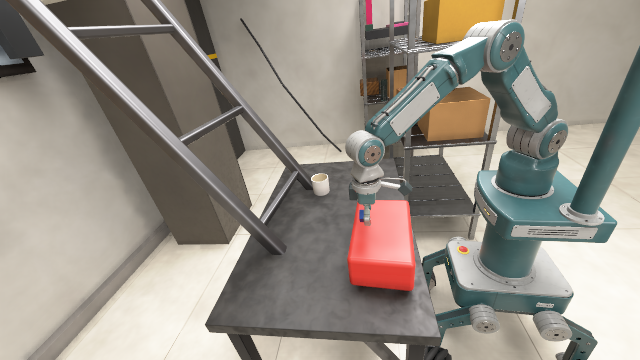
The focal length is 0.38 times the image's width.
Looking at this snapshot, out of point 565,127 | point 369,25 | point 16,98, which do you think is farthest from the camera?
point 369,25

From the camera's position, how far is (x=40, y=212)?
143.9 cm

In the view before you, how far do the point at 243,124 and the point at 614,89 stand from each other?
4356mm

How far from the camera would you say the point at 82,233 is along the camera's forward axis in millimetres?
1644

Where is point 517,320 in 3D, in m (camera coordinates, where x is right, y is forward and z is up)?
(0.980, 1.272, -0.697)

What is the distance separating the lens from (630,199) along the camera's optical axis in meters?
1.87

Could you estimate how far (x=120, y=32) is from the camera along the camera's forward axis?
69.7 centimetres

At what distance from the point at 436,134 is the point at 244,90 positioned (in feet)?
8.64

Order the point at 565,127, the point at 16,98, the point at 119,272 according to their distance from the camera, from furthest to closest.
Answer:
1. the point at 119,272
2. the point at 16,98
3. the point at 565,127

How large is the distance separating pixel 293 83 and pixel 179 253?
2.27m

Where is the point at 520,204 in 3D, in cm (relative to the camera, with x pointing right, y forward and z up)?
(60.1, 76.9, -7.3)

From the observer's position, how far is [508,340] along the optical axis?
120.2 centimetres

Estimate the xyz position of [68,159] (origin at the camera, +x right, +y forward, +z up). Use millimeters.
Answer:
(-1558, 1589, 127)

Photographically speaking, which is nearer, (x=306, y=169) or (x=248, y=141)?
(x=306, y=169)

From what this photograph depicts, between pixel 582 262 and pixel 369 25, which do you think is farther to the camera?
pixel 369 25

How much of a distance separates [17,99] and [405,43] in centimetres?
222.1

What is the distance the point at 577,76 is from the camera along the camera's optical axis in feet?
9.13

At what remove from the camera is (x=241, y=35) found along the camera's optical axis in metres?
3.00

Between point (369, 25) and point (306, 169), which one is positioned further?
point (369, 25)

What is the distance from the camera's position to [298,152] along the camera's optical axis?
345.1 centimetres

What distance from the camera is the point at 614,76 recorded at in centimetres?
274.0

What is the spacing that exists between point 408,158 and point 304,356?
3.888ft

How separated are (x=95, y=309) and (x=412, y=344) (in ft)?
6.62
